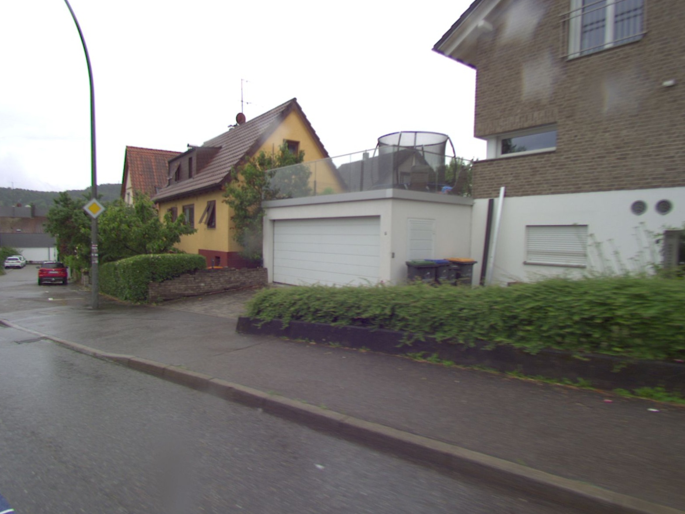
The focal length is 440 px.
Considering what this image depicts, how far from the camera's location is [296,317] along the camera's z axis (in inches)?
289

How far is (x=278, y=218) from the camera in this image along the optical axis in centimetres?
1424

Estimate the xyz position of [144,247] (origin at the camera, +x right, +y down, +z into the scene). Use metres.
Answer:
(-7.26, -0.33, 15.56)

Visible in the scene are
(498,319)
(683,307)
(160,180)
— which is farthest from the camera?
(160,180)

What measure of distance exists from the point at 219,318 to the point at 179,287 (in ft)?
12.0

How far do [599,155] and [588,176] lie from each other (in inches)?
19.1

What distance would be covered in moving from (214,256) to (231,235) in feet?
4.80

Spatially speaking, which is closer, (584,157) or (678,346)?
(678,346)

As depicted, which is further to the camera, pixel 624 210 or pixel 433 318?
pixel 624 210

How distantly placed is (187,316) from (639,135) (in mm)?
10728

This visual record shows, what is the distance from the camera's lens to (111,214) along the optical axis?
1486 centimetres

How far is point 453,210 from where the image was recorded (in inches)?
479

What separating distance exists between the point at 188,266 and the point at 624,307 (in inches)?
450

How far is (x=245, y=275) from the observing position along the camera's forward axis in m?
14.3

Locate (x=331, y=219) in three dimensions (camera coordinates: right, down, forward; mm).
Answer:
(-329, -1039, 12508)

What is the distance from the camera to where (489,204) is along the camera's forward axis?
12.3 meters

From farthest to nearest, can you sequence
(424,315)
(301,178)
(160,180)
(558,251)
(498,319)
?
(160,180), (301,178), (558,251), (424,315), (498,319)

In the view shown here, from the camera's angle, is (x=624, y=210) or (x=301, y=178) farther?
(x=301, y=178)

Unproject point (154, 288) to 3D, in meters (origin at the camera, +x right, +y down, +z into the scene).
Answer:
(-5.42, 0.88, 12.28)

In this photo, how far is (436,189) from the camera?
13557 mm

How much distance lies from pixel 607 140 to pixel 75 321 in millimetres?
12960

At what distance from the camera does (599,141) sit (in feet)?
33.8

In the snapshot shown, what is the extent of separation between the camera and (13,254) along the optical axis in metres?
60.9
